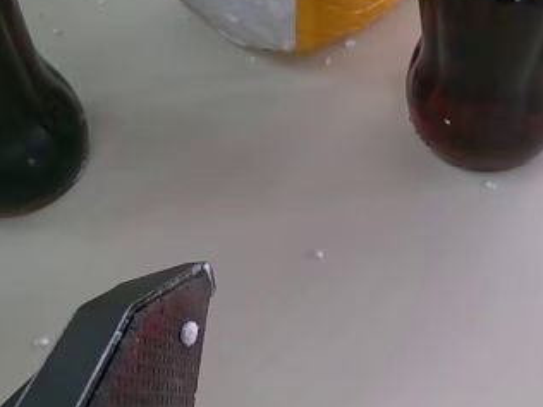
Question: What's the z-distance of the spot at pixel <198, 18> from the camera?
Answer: About 289 mm from the camera.

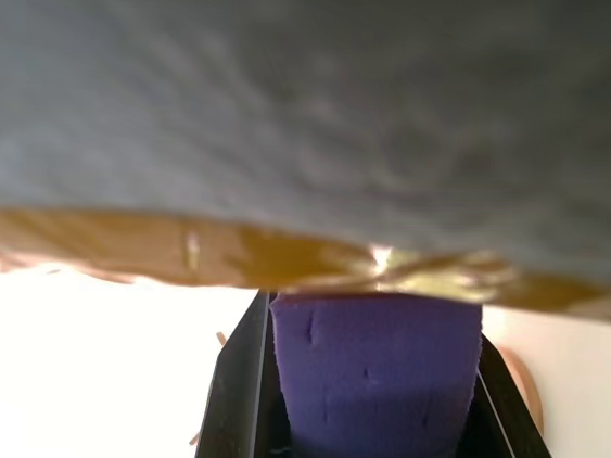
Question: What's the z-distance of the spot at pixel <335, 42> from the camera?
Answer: About 41 mm from the camera.

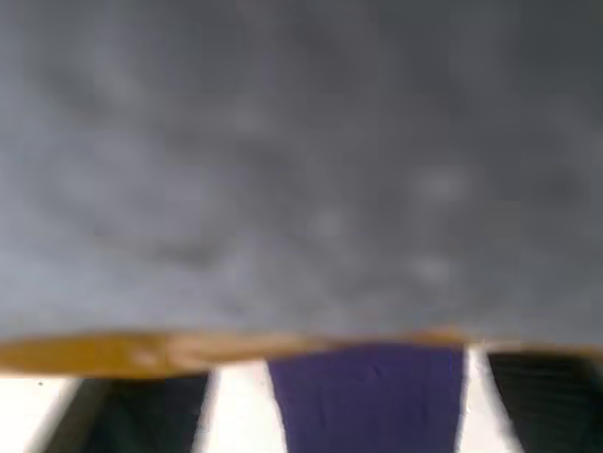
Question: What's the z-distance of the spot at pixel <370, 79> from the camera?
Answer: About 29 mm from the camera.

